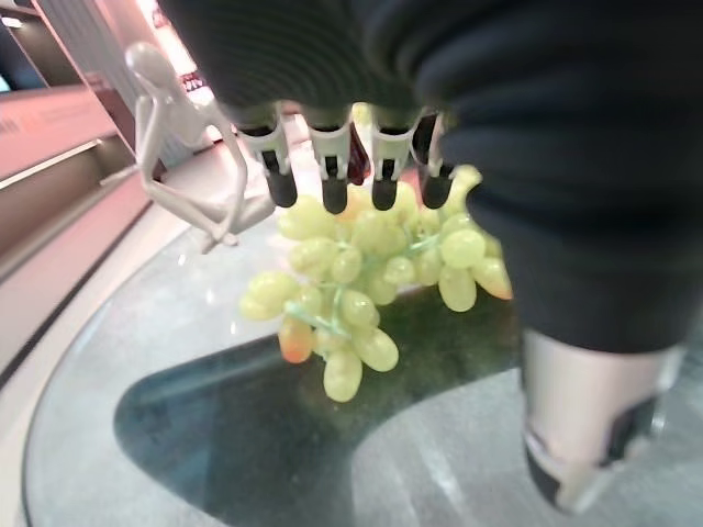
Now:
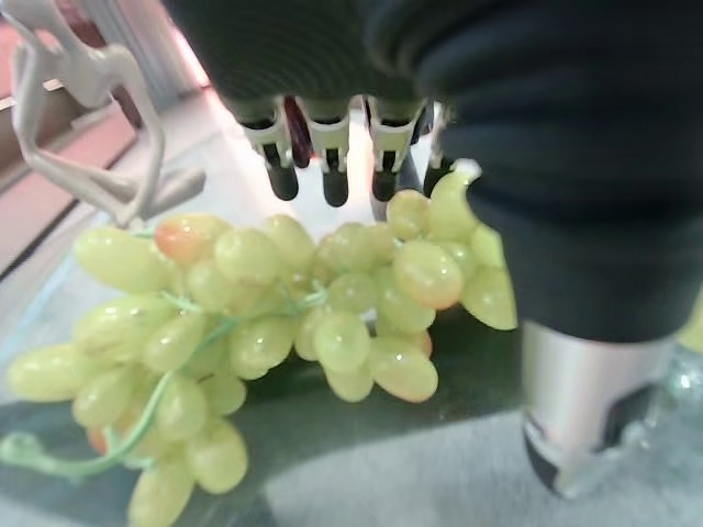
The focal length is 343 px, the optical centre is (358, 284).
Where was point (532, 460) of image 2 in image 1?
on the gripper
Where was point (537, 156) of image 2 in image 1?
on the gripper
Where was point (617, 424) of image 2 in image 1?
on the gripper
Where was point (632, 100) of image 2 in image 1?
on the gripper
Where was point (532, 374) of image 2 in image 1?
on the gripper
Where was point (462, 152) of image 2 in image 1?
on the gripper
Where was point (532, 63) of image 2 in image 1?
on the gripper
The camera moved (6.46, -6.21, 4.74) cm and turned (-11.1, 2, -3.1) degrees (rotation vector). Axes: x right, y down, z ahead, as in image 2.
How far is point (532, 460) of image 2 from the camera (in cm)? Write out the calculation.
Match in image 1: it moves with the camera, so can't triangulate
Estimated depth ≈ 8.1 cm
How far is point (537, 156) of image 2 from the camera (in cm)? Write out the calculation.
Match in image 1: it moves with the camera, so can't triangulate
Estimated depth ≈ 4.7 cm
